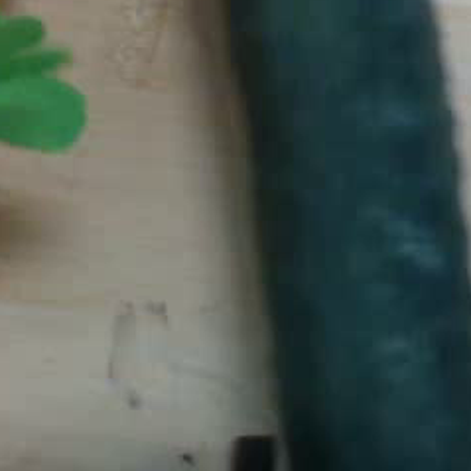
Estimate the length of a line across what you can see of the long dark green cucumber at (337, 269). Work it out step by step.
Actual span ~ 3.6 cm
Edge pixels: (267, 279), (468, 251)
Span in pixels = sqrt((468 - 267)**2 + (279 - 251)**2) = 203 px
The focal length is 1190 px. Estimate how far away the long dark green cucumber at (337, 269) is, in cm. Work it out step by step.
Depth = focal length * actual span / span in pixels = 1190 * 3.6 / 203 = 21.1 cm
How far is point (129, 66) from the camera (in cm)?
24.4
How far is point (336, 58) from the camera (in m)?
0.21
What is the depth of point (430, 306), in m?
0.20
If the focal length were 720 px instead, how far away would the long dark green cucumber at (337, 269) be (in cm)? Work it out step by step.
Depth = focal length * actual span / span in pixels = 720 * 3.6 / 203 = 12.8 cm
